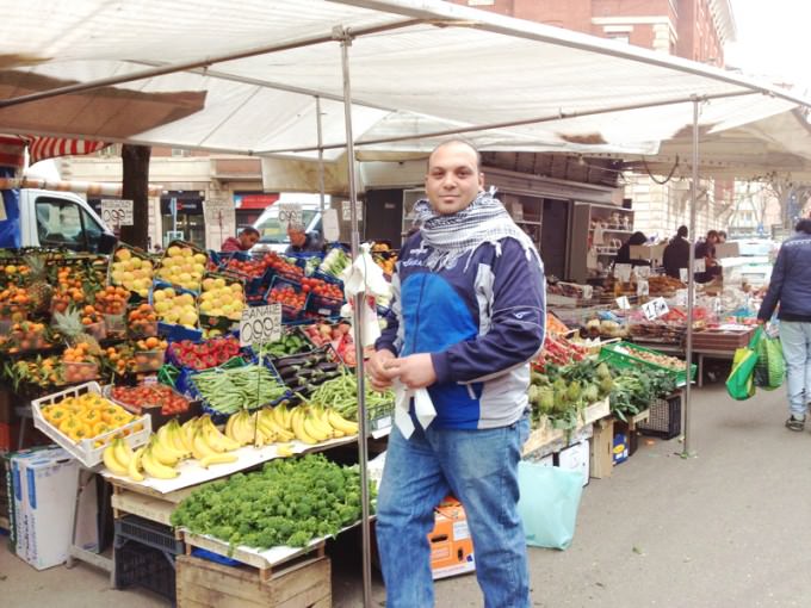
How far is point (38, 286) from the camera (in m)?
5.168
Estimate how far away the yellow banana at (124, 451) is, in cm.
403.5
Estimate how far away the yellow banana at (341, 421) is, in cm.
465.2
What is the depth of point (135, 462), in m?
3.877
